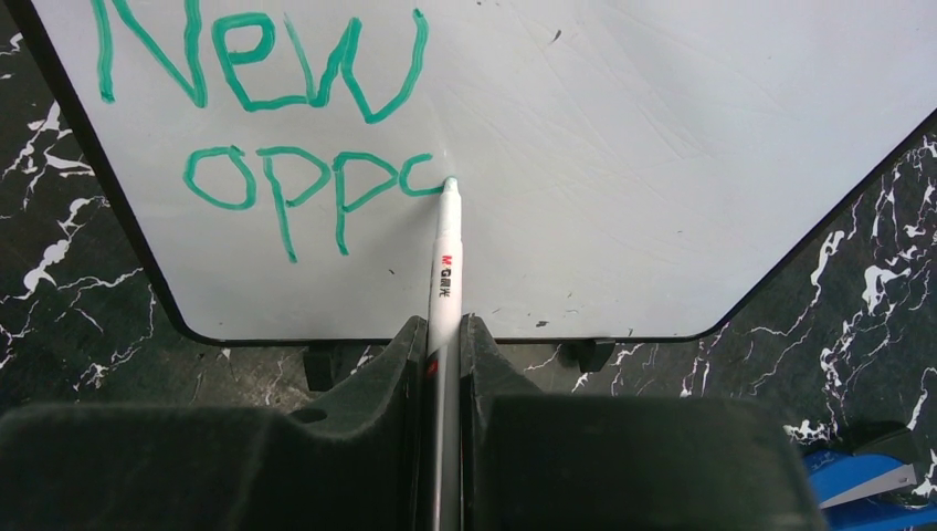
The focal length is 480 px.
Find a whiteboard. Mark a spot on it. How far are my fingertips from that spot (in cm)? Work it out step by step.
Where the fingertips would meet: pixel (443, 327), depth ≈ 14.9 cm
Whiteboard: pixel (655, 132), depth ≈ 17.0 cm
Ahead = object depth − fingertip depth = 17.0 − 14.9 = 2.1 cm
Right of the fingertips ≈ 7.4 cm
Down from the fingertips ≈ -6.7 cm
Straight-line distance = √(ahead² + right² + down²) = √(2.1² + 7.4² + (-6.7)²) = 10.2 cm
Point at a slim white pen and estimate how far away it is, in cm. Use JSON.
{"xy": [443, 456], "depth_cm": 10.9}
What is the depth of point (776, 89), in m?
0.16
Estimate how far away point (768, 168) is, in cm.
18.9
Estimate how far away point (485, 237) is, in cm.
20.3
